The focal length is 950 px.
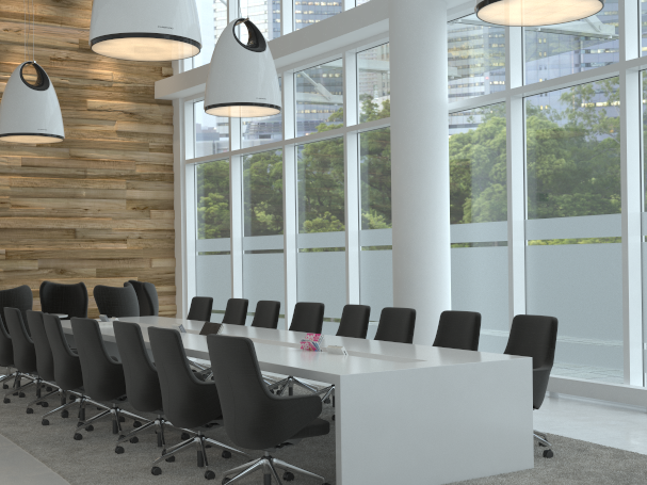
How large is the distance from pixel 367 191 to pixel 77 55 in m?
6.32

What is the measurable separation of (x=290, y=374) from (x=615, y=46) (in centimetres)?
518

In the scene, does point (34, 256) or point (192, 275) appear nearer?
point (34, 256)

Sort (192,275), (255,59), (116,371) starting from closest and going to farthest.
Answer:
(116,371) < (255,59) < (192,275)

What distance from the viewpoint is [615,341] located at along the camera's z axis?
9079 millimetres

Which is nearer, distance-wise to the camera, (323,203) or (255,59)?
(255,59)

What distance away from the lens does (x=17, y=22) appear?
1558 centimetres

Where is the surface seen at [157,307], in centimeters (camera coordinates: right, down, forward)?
(-237, 93, 1346)

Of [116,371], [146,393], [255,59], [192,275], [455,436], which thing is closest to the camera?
[455,436]

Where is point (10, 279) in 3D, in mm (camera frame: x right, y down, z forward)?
(-5104, 611, 15433)

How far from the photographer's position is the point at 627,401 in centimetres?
847

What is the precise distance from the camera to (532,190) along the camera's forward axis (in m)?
10.1

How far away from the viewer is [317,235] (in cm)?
1372

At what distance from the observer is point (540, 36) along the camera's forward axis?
32.7 ft

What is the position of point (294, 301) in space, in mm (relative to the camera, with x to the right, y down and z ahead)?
(-430, 881, 14154)

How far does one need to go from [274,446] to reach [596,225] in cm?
510

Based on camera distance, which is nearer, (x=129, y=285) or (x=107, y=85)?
(x=129, y=285)

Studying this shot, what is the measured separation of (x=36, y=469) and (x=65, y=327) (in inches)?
138

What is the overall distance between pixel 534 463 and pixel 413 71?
541cm

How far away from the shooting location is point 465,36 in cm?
1103

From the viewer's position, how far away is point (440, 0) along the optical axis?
10.6 m

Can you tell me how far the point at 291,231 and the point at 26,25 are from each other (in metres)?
5.76

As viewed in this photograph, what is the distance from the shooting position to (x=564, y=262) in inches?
381
